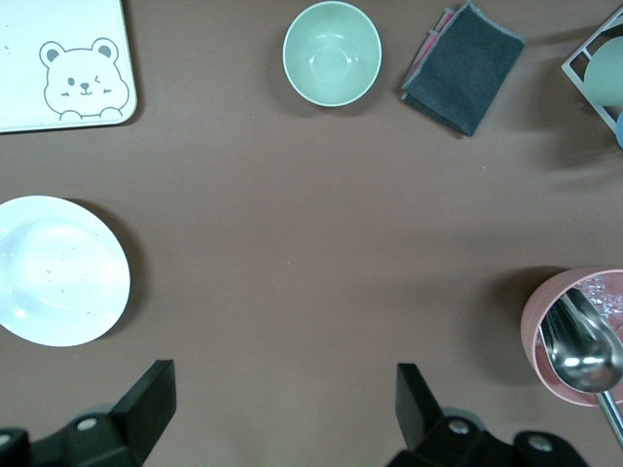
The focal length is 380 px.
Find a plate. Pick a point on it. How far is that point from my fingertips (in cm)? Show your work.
Where the fingertips would meet: at (289, 372), depth ≈ 16.4 cm
Plate: at (63, 262), depth ≈ 55.9 cm
Forward = object depth - fingertip depth = 55.9 - 16.4 = 39.5 cm
Right of the fingertips ≈ -36.4 cm
Down from the fingertips ≈ -1.9 cm
Straight-line distance = √(forward² + right² + down²) = √(39.5² + (-36.4)² + (-1.9)²) = 53.7 cm
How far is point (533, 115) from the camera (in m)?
0.525
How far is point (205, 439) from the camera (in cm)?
63.0
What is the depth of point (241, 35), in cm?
50.1
